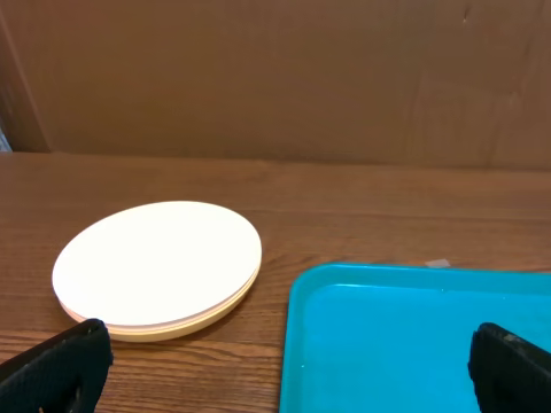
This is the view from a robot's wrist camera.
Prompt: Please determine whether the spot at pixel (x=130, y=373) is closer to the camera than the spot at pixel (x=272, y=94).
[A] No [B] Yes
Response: B

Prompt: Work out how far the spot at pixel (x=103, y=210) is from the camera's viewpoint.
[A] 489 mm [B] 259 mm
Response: A

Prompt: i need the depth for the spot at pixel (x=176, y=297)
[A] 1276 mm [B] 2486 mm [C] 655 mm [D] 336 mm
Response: D

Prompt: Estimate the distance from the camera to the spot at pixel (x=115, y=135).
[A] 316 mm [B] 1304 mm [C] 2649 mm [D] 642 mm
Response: D

